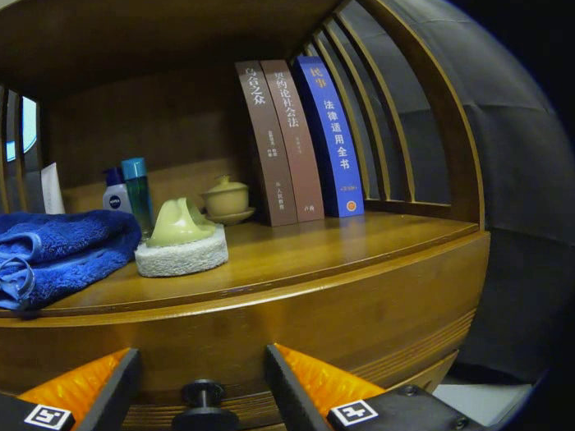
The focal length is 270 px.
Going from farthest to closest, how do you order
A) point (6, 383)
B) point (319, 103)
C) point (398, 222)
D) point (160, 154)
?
point (160, 154) → point (319, 103) → point (398, 222) → point (6, 383)

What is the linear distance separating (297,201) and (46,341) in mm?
319

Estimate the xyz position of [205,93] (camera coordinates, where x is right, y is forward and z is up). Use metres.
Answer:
(-0.138, 0.465, 0.279)

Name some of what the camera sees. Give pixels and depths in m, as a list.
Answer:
- white tube [52, 189]: 0.302 m
- worktop [326, 249]: 0.202 m
- white sponge [182, 249]: 0.172 m
- folded blue terry towel [34, 258]: 0.119 m

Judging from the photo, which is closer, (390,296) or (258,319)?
(258,319)

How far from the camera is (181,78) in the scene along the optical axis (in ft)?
1.47

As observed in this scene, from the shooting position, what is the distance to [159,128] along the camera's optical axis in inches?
17.29

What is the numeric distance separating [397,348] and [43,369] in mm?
241

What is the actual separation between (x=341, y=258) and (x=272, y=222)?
17.9cm

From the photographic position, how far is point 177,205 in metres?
0.20

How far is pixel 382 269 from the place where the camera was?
0.16 metres

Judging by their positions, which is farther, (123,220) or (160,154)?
(160,154)

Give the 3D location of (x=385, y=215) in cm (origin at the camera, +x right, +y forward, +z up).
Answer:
(12.6, 32.7, 0.3)

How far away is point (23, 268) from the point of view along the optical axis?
0.357 feet

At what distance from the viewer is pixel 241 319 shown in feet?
0.41

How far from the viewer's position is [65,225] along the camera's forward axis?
6.47 inches

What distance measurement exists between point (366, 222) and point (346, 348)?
0.18 meters

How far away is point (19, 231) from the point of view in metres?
0.13
